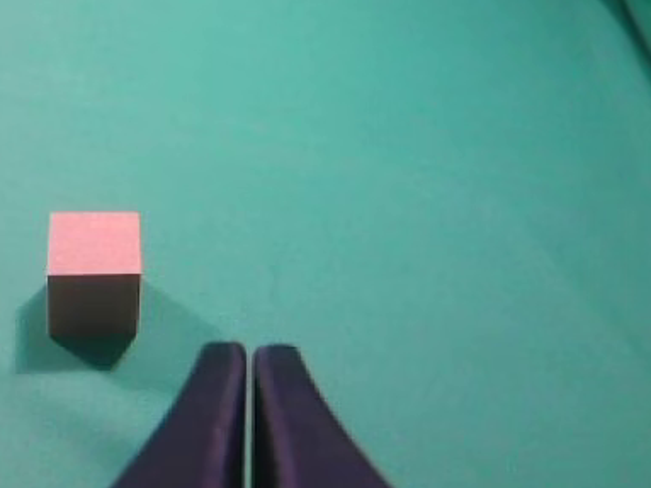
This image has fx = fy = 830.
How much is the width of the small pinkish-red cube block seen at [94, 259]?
2.8 cm.
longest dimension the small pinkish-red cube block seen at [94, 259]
4.1 cm.
